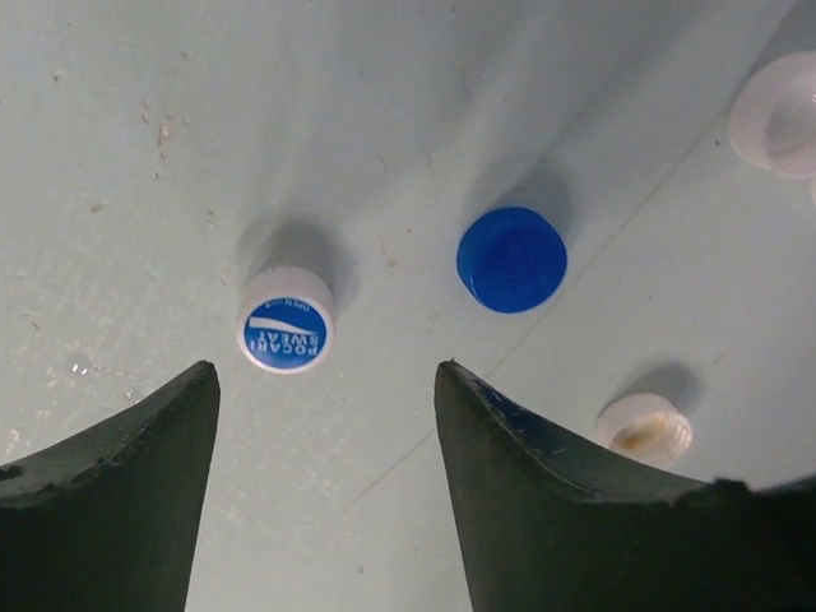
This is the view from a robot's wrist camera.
Question: If the white bottle cap located at (287,309) were moved halfway toward the blue cap located at (511,249), would it then be right of the blue cap located at (511,249) in the camera's view?
Answer: No.

Question: If this photo were printed on thin paper and held up to a light, would the blue cap located at (511,249) look to the right or left of the white bottle cap located at (287,309) when seen from the front?
Answer: Right.

